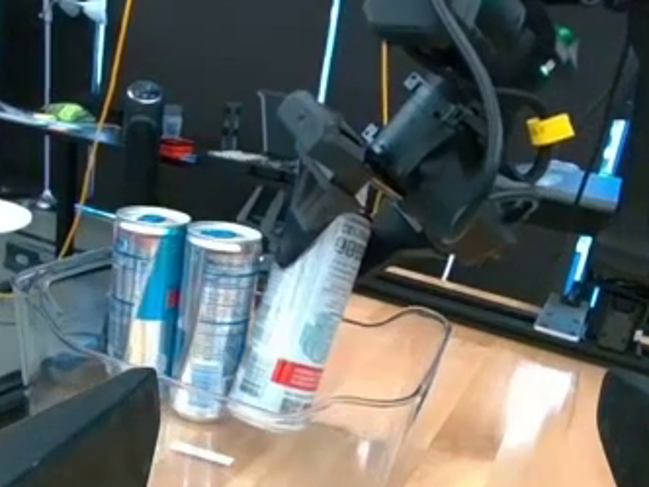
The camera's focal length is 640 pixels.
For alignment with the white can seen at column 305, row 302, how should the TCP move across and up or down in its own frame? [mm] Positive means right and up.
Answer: (-10, -72)
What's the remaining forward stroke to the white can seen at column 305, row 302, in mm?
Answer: 233
